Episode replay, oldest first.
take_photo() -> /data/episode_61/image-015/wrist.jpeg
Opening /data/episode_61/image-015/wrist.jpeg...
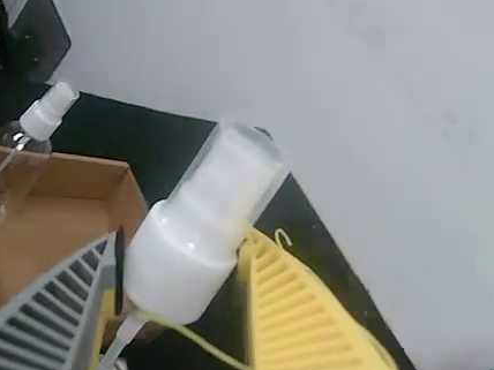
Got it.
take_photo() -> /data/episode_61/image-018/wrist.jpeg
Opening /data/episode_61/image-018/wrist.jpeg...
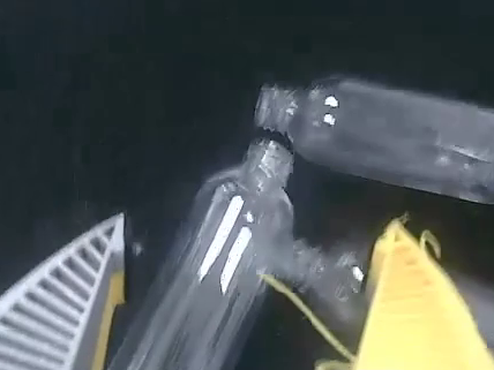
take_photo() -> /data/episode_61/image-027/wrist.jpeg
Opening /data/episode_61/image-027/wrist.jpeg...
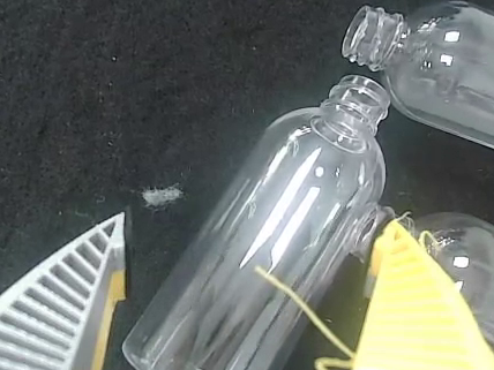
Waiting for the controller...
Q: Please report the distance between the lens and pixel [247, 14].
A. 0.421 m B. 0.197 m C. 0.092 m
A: B
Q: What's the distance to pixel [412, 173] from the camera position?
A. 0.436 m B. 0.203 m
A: B
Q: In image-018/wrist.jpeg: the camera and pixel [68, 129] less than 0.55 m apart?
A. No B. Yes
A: B
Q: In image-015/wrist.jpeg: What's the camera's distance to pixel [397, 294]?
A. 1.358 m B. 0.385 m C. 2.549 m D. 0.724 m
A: D
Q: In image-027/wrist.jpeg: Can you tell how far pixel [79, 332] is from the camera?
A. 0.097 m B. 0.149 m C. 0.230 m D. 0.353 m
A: A
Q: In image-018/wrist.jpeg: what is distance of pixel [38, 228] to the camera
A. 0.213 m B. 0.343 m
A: A
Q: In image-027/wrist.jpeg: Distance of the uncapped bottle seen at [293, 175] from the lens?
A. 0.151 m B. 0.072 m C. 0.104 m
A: A
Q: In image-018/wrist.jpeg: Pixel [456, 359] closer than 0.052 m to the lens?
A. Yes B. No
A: B
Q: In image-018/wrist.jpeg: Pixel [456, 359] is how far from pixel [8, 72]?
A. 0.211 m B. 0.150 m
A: A
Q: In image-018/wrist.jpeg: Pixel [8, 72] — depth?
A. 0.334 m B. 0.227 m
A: B
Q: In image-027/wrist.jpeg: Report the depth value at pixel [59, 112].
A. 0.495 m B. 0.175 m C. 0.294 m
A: B
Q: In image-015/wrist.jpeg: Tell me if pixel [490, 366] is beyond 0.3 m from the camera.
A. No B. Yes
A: B
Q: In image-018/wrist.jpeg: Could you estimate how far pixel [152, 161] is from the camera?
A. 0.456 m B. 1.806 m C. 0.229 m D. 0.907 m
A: C
